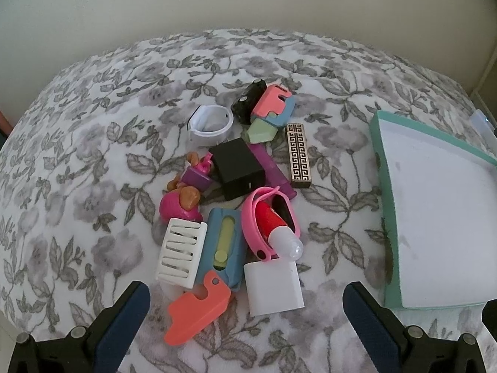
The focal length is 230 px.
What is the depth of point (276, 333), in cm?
17.6
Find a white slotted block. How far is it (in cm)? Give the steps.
Location: (180, 251)
Edges: (172, 285), (189, 221)
Span in the image = √((189 - 172)² + (285 - 221)²) = 66 px
True span ≈ 5.1 cm
Depth = focal length × true span / span in the image = 230 × 5.1 / 66 = 17.8 cm
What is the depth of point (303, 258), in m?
0.20
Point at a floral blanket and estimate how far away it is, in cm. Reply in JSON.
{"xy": [60, 204], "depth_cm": 24.3}
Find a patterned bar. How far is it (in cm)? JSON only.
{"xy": [299, 155], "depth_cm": 22.8}
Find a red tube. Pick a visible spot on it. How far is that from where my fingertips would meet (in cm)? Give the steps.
Where the fingertips would meet: at (244, 277), depth ≈ 13.1 cm
Red tube: at (270, 219), depth ≈ 17.7 cm
Forward = object depth - fingertip depth = 17.7 - 13.1 = 4.6 cm
Right of the fingertips ≈ 2.0 cm
Down from the fingertips ≈ -3.3 cm
Total distance = √(forward² + right² + down²) = √(4.6² + 2.0² + (-3.3)²) = 6.0 cm
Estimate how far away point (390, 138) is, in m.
0.25
